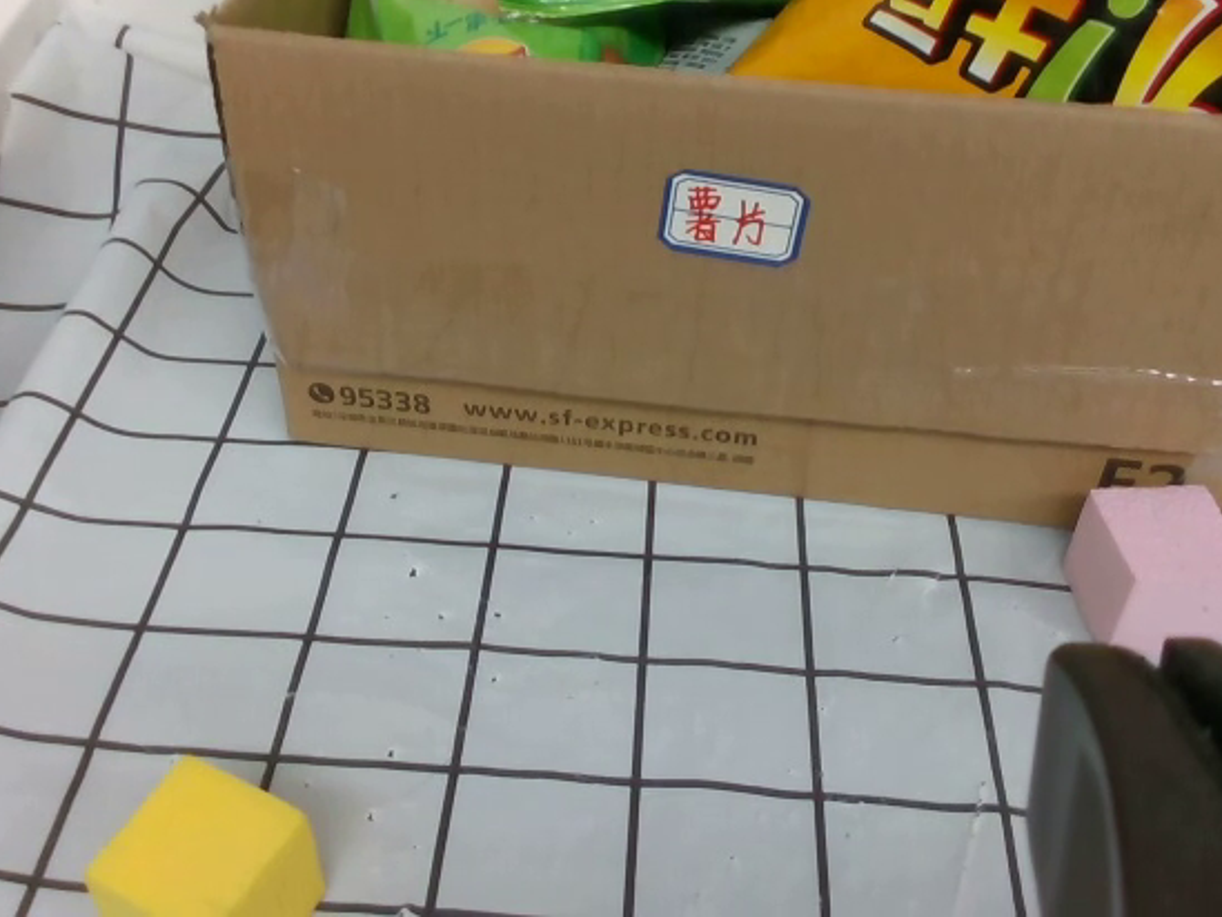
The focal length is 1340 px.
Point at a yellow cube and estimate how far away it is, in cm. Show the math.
Location: (205, 851)
Endpoints: (112, 836), (314, 836)
Span in the image = 314 - 112 = 202 px
Actual span ≈ 4.1 cm
Depth = focal length * actual span / span in the image = 1340 * 4.1 / 202 = 27.2 cm
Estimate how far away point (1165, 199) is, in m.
0.32
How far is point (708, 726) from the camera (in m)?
0.35
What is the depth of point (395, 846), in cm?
31.9
